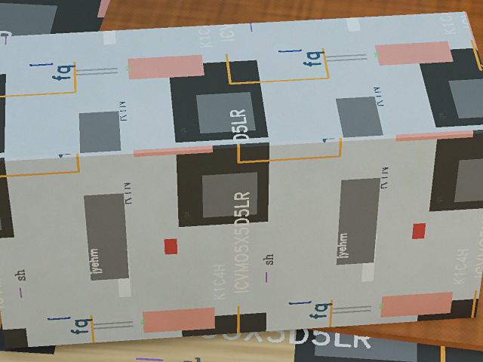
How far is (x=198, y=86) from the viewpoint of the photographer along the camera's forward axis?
570 mm

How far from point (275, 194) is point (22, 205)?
0.084 metres

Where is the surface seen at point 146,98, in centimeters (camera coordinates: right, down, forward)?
(-3.2, -2.7, 56.5)

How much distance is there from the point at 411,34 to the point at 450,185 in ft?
0.189

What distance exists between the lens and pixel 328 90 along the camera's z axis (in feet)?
1.866

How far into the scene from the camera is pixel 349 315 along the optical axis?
0.610 m

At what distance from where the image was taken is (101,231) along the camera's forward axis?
569 millimetres

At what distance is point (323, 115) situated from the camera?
55.9 cm

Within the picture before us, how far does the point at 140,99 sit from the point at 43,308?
0.277ft

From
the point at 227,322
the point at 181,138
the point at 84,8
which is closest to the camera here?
the point at 181,138

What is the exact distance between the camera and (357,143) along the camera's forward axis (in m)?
0.553

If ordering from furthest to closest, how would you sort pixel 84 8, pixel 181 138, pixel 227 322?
pixel 84 8, pixel 227 322, pixel 181 138

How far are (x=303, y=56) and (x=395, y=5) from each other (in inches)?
7.12

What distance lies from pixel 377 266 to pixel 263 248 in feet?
0.138

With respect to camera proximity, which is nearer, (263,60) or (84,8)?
(263,60)

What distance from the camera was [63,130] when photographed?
1.816 feet

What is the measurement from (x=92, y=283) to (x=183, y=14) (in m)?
0.196

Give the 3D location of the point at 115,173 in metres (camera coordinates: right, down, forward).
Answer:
(-0.041, -0.002, 0.552)

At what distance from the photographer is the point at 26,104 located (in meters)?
0.563

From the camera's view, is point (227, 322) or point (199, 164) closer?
point (199, 164)

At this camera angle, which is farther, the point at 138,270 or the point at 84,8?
the point at 84,8

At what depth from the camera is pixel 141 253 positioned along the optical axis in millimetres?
578

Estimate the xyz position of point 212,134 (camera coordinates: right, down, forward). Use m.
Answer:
(-0.009, -0.015, 0.552)
